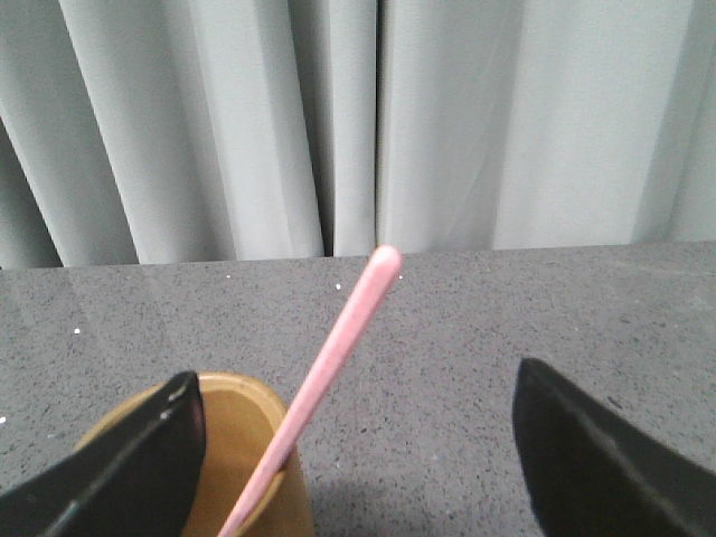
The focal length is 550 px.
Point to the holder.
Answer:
(242, 448)

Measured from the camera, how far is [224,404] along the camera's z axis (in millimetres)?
227

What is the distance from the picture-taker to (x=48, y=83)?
1.604ft

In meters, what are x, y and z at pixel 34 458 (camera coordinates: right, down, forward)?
(-0.207, 0.131, 0.359)

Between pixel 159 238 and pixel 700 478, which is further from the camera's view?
pixel 159 238

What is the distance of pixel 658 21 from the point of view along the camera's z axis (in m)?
0.415

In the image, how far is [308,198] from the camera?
520 millimetres

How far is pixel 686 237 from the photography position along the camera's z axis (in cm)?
54.8

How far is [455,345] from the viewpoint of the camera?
0.419 metres

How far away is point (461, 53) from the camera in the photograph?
0.453m

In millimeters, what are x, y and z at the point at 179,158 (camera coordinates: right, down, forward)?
(-167, -93, 527)

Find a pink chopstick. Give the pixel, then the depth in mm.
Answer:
(326, 376), 160 mm

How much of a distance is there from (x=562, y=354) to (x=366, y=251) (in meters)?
0.212

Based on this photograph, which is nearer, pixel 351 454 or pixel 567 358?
pixel 351 454

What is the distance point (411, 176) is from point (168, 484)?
42.4 centimetres

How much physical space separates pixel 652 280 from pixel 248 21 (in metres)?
0.391

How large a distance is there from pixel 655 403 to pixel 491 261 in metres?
0.192

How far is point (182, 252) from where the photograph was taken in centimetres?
56.5

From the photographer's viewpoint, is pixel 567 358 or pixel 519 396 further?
pixel 567 358
